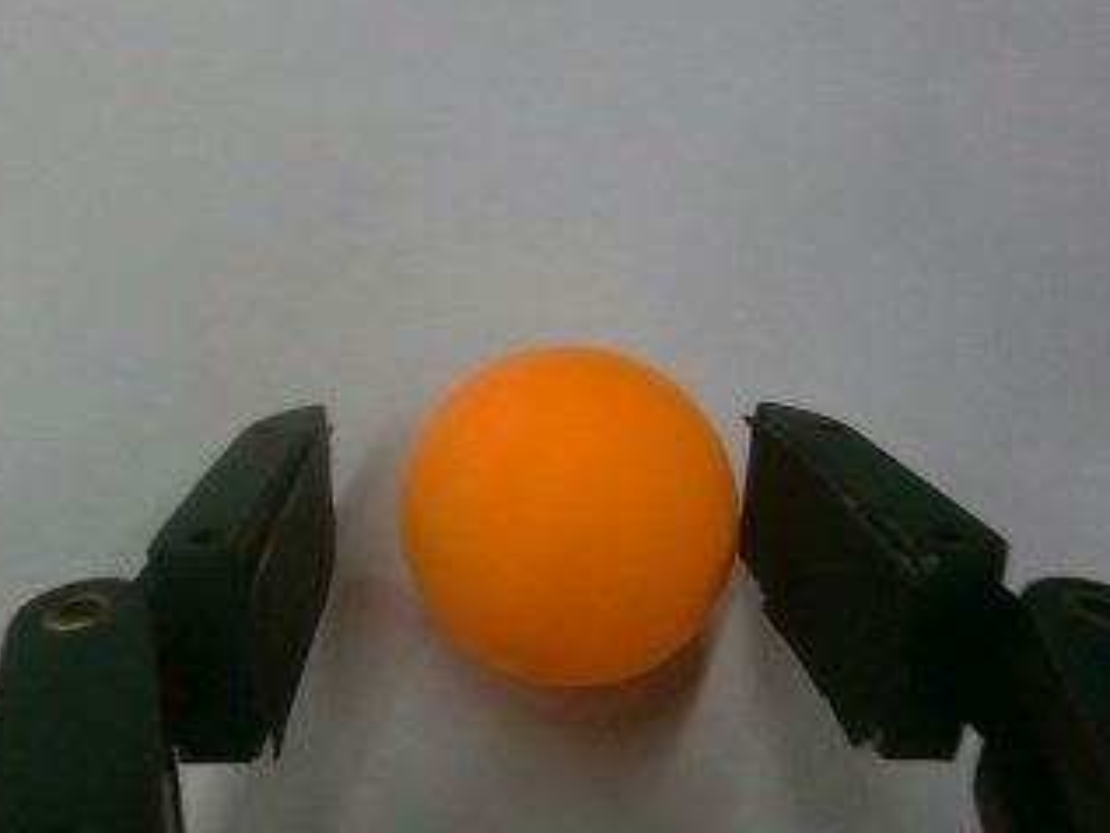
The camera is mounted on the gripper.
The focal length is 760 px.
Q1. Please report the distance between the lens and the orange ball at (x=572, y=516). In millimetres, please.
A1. In this image, the depth of the orange ball at (x=572, y=516) is roughly 78mm.

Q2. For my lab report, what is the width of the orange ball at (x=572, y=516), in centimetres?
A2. The true width of the orange ball at (x=572, y=516) is 3.6cm.

